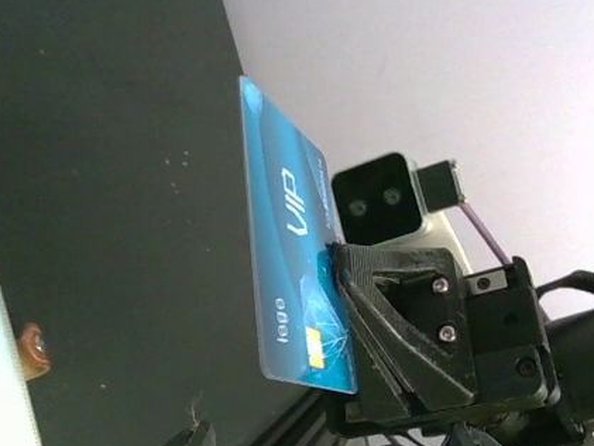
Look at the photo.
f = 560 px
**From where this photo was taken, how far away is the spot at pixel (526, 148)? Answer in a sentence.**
From where the picture was taken, the spot at pixel (526, 148) is about 68.9 cm away.

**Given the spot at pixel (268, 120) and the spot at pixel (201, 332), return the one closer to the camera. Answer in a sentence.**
Of the spot at pixel (268, 120) and the spot at pixel (201, 332), the lower depth value goes to the spot at pixel (268, 120).

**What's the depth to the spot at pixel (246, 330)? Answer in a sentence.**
The depth at the spot at pixel (246, 330) is 53.2 cm.

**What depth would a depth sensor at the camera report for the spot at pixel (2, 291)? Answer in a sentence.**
The spot at pixel (2, 291) has a depth from the camera of 29.4 cm.

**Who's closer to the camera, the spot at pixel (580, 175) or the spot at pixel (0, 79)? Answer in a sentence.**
Between the spot at pixel (580, 175) and the spot at pixel (0, 79), the one closer to the camera is the spot at pixel (0, 79).

